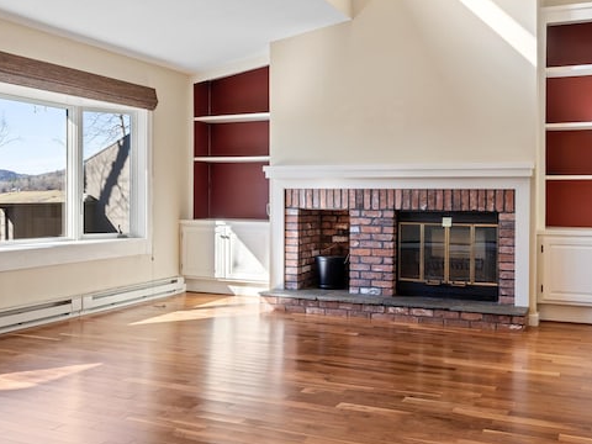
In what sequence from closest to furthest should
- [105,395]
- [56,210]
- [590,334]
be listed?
[105,395] < [590,334] < [56,210]

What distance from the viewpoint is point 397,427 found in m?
3.04

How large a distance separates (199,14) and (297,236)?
2.17 metres

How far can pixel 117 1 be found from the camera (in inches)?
192

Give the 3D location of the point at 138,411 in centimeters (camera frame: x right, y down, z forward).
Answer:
(-76, 91, 327)

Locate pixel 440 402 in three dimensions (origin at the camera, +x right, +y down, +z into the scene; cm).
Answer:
(73, 91, 340)

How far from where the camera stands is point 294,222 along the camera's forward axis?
6.31 meters

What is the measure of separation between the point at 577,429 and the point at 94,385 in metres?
2.47

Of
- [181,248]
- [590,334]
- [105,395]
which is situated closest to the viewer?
[105,395]

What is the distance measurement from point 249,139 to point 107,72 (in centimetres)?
176

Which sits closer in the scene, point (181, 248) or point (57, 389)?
point (57, 389)

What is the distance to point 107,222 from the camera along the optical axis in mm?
6477

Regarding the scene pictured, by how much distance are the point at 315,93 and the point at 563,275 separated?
106 inches

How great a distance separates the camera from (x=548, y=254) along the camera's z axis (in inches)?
216

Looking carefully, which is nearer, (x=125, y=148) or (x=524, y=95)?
(x=524, y=95)

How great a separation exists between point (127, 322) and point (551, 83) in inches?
165

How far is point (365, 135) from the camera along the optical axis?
603cm

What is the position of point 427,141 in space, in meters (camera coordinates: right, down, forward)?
(1.13, -0.69, 5.78)

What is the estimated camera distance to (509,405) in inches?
132

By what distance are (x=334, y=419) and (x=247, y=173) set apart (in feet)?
14.7

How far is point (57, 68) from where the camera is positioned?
18.0 ft

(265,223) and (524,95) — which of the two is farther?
(265,223)

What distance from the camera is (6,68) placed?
16.5ft
